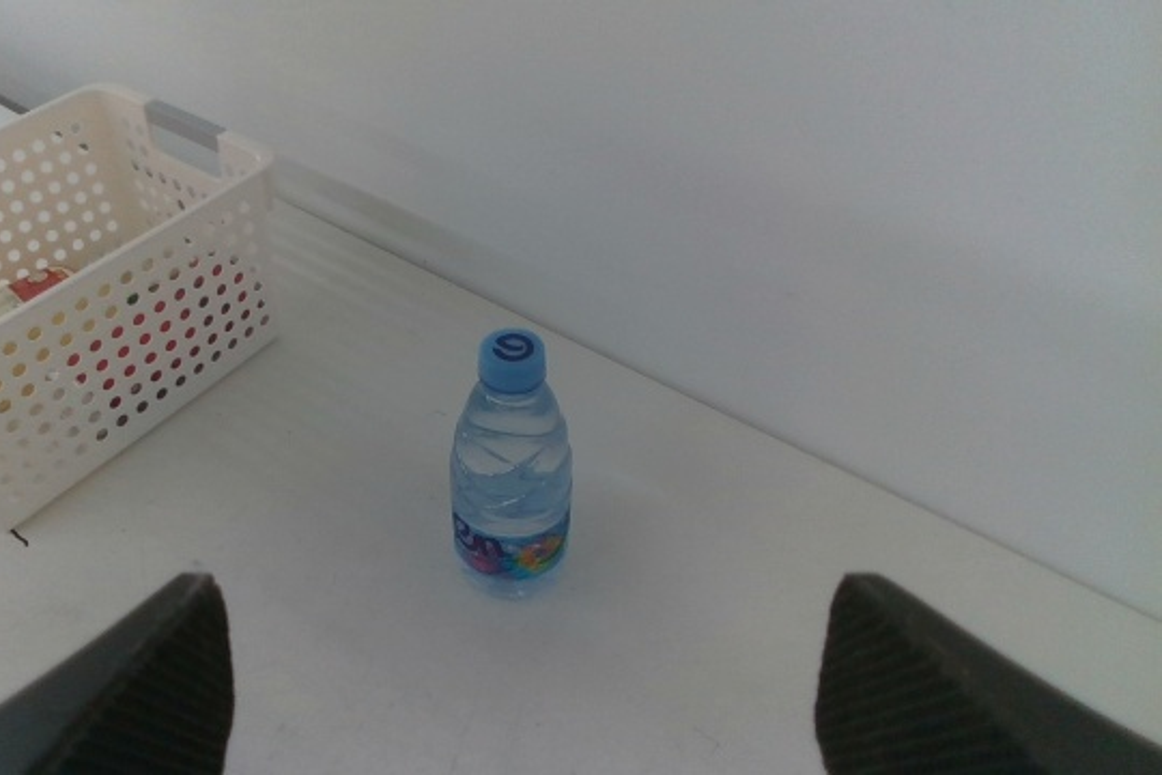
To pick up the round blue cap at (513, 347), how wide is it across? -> ~3.1 centimetres.
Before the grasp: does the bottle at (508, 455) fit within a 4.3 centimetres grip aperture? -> Nope.
